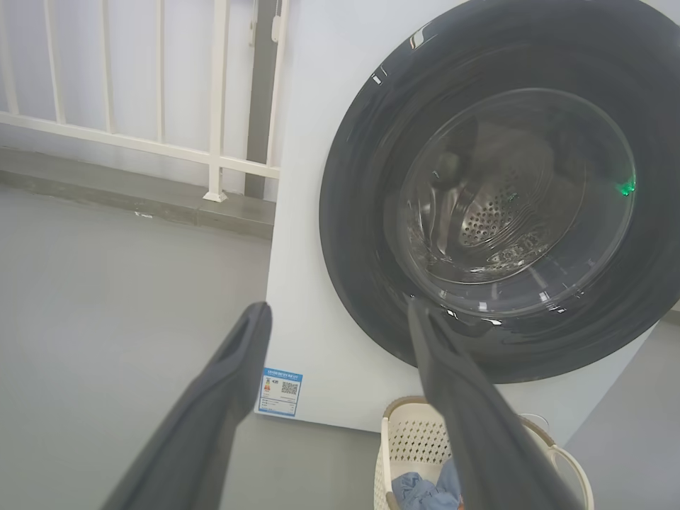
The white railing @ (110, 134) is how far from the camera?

1327 millimeters

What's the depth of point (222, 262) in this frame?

1143 millimeters

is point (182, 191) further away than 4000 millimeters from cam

no

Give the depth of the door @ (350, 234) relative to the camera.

441 millimeters

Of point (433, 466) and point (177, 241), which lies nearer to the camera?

point (433, 466)

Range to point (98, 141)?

1338 millimeters

